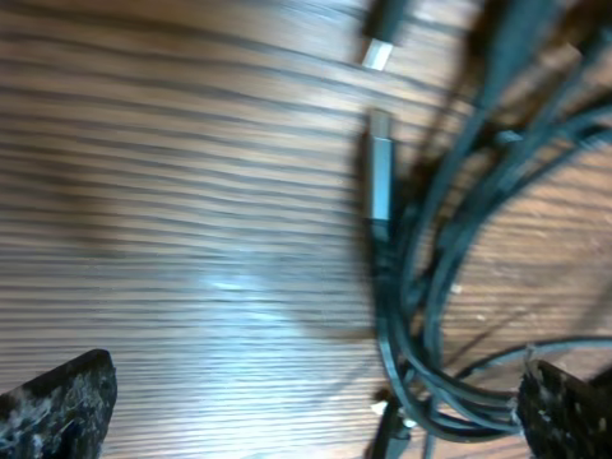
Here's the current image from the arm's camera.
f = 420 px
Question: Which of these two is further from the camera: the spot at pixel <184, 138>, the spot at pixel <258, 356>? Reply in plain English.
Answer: The spot at pixel <258, 356> sits farther back.

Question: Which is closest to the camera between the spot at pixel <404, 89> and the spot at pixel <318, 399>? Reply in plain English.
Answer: The spot at pixel <404, 89> is closest.

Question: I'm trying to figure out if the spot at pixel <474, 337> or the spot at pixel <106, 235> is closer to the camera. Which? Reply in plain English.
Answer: That would be the spot at pixel <106, 235>.

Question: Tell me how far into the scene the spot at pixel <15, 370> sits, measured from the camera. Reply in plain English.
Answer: Looks like 12.9 cm.

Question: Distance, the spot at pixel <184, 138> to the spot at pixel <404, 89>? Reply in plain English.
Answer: Approximately 5.8 cm.

